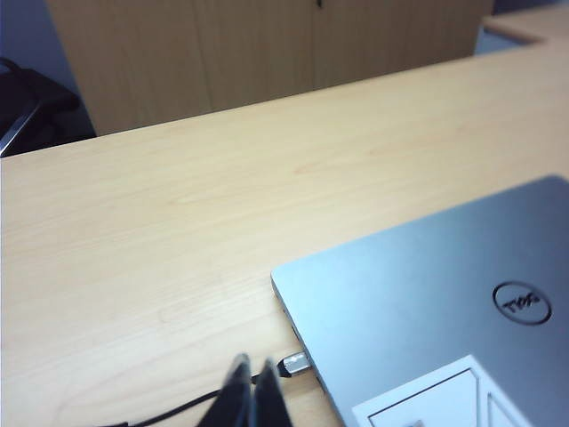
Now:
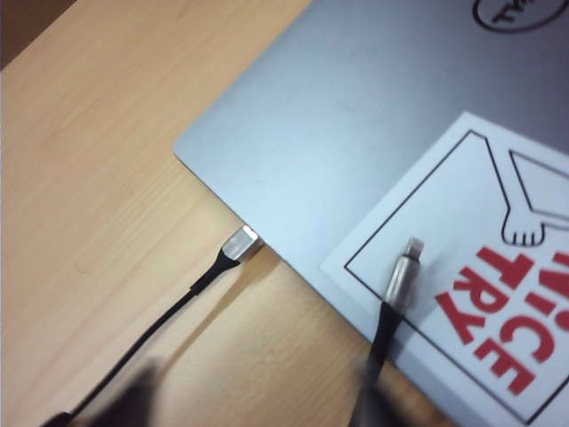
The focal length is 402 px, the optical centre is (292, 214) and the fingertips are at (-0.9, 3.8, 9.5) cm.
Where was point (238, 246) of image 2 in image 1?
[295, 365]
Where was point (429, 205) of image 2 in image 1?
[433, 404]
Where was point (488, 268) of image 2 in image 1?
out of view
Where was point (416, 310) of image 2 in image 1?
out of view
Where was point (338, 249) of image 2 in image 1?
[366, 403]
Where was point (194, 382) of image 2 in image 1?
out of view
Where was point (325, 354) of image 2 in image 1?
out of view
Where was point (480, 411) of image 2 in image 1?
out of view
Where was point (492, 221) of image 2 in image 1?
out of view
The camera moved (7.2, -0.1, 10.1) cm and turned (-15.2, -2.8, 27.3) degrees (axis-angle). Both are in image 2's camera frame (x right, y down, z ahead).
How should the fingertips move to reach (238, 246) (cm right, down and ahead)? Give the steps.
Same point in image 1: (295, 365)
Lens distortion: small
With the camera's turn undone = (295, 365) rotated by (15.2, 2.8, -27.3) degrees = (355, 235)
Disparity in x = 355 − 238 = 117 px
Pixels from centre = 355 − 292 = 63 px
Depth = (focal length × move right − pixels from centre × move ahead) / disparity = (402 × 7.2 − 63 × 10.1) / 117 = (2894.4 − 636.3) / 117 = 2258.1 / 117 = 19.3 cm
Right of the camera = (x − centre x) × depth / focal length = (238 − 292) × 19.3 / 402 = -2.6 cm
Down from the camera = (y − centre y) × depth / focal length = (246 − 214) × 19.3 / 402 = 1.5 cm
From the fingertips = (right, down, depth) − fingertips = (-2.6, 1.5, 19.3) − (-0.9, 3.8, 9.5) = (-1.7, -2.3, 9.8) cm
If I closed now, would that point be between the fingertips? no
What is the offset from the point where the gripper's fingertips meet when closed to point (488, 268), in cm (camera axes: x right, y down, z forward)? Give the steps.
Same point in image 1: out of view, so can't triangulate
Estimated depth ≈ 13.9 cm
Right of the camera = (x − centre x) × depth / focal length = (488 − 292) × 13.9 / 402 = 6.8 cm
Down from the camera = (y − centre y) × depth / focal length = (268 − 214) × 13.9 / 402 = 1.9 cm
From the fingertips = (right, down, depth) − fingertips = (6.8, 1.9, 13.9) − (-0.9, 3.8, 9.5) = (7.7, -1.9, 4.4) cm
If I closed now, would that point be between the fingertips? no
